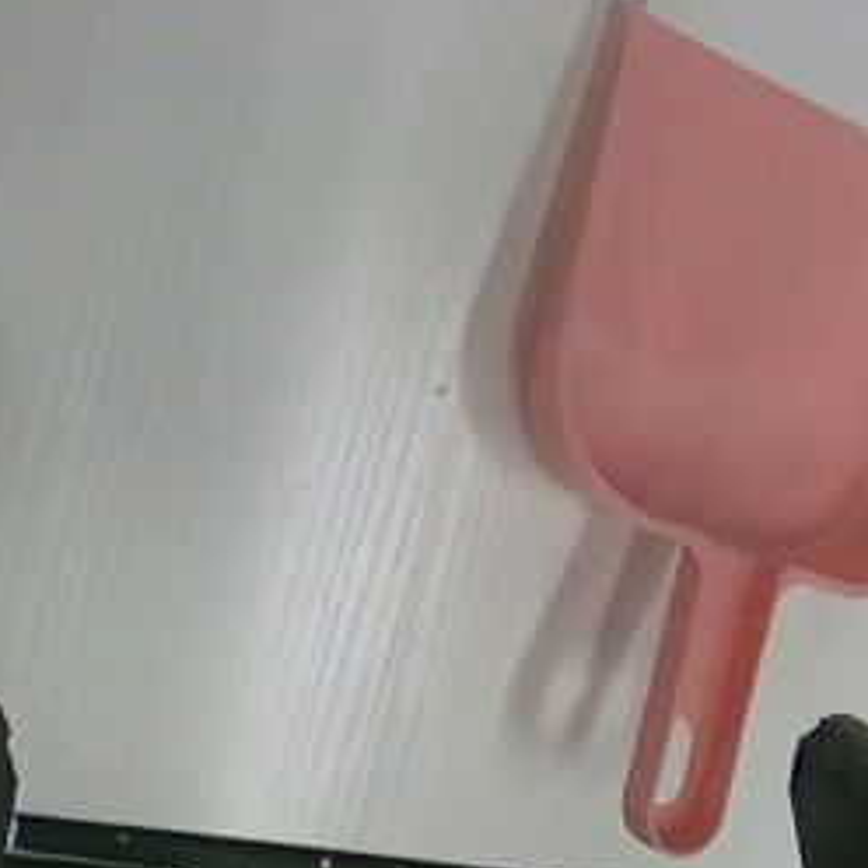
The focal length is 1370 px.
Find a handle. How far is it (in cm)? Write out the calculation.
Position in the image: (722, 600)
Edge pixels: (662, 847), (734, 559)
Size in pixels = sqrt((734 - 662)**2 + (847 - 559)**2) = 297 px
True size ~ 7.8 cm
Distance = focal length * true size / size in pixels = 1370 * 7.8 / 297 = 36.0 cm
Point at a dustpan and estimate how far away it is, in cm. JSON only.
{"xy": [768, 344], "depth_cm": 38.1}
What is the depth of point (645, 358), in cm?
36.8
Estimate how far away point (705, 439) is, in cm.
38.0
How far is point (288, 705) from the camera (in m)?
0.355
